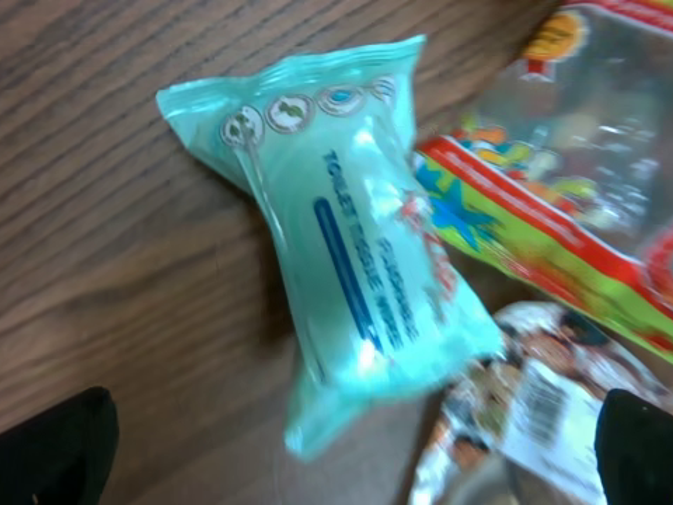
Input: Checking: how far is point x=537, y=173 from my camera right now, in millimeters? No need to be exact.
Output: 148 millimeters
Input: What's the distance from my viewpoint to point x=255, y=481, in millimeters? No need to be exact.
Output: 179 millimeters
Input: Point x=484, y=157 is how far from the camera, in millimeters? No need to be exact.
Output: 154 millimeters
Input: Distance from camera to point x=362, y=230: does it exceed 200 millimeters? (yes/no)
Output: no
Input: What's the z-distance of point x=522, y=270 from the camera, in millimeters? No need to be exact.
Output: 158 millimeters
